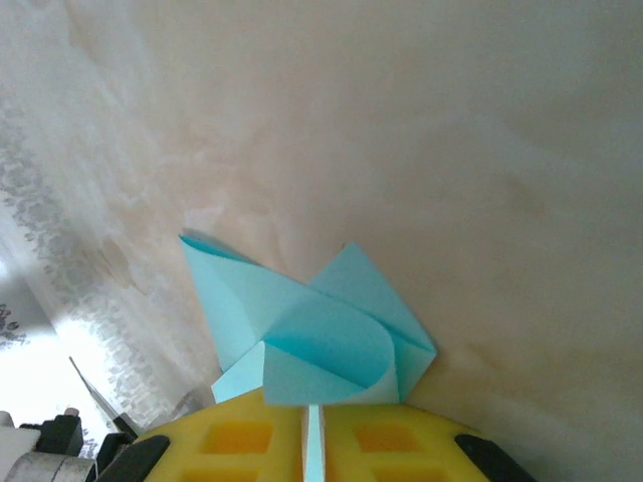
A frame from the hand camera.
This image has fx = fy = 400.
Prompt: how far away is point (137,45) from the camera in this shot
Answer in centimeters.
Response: The camera is 8.2 cm from point (137,45).

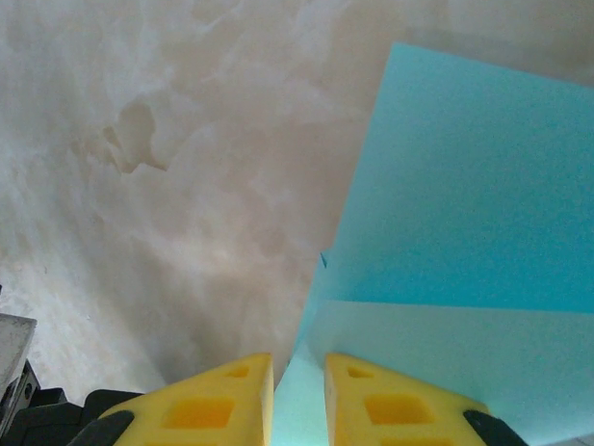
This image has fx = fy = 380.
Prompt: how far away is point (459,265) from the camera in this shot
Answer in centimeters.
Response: The camera is 7.6 cm from point (459,265).

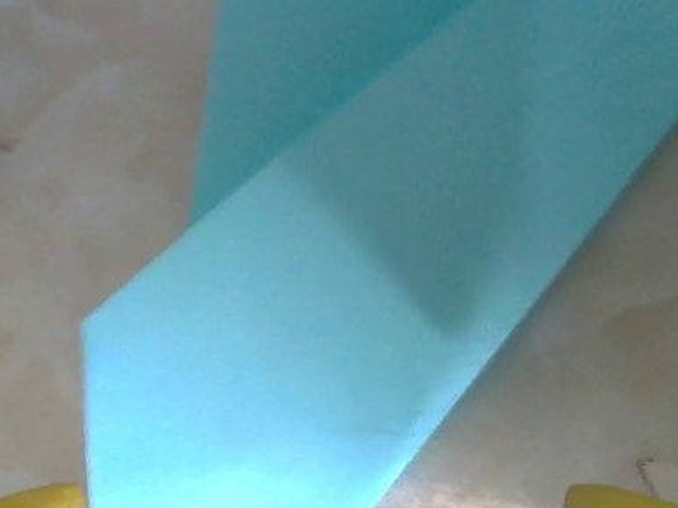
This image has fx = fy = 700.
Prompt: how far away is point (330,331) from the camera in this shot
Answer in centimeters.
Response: The camera is 10.0 cm from point (330,331).

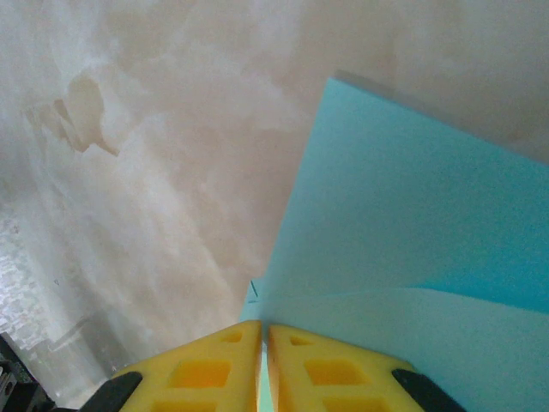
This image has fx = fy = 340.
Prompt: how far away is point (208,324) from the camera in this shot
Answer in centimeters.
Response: The camera is 11.1 cm from point (208,324).

